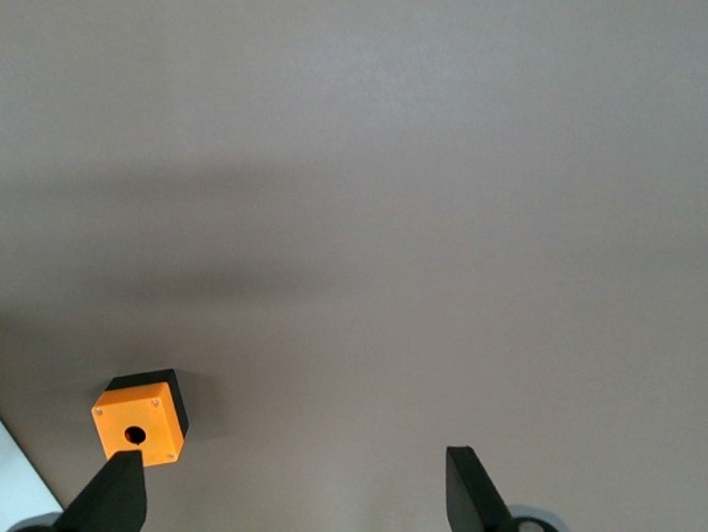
By my estimate, the orange cube seen at column 141, row 422 is 50.9 cm from the camera.
By my estimate, pixel column 127, row 360 is 55.3 cm from the camera.
By my estimate, pixel column 129, row 94 is 47.9 cm from the camera.
By my estimate, pixel column 479, row 139 is 52.4 cm from the camera.
